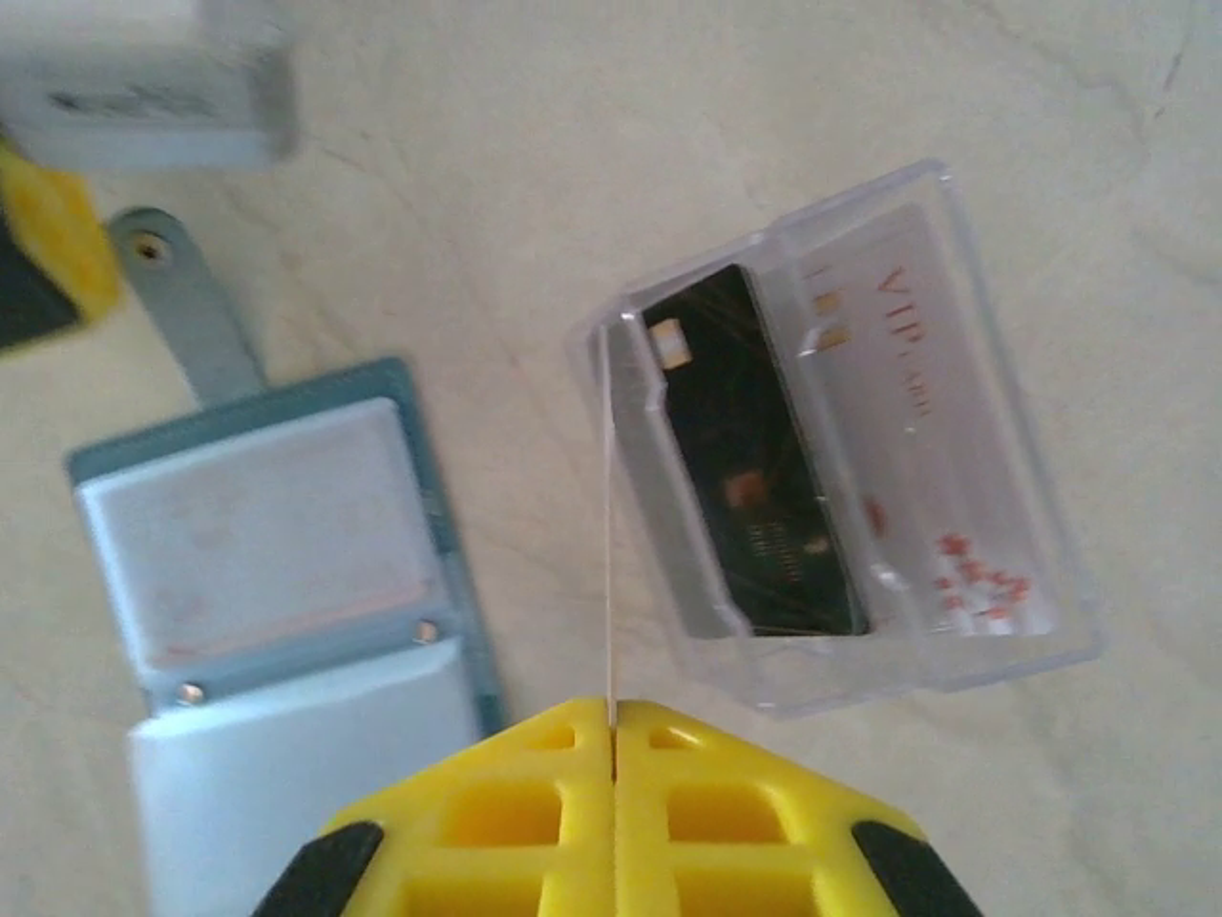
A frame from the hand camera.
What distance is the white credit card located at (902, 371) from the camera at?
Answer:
~6.0 inches
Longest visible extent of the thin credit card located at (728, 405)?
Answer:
~3.4 inches
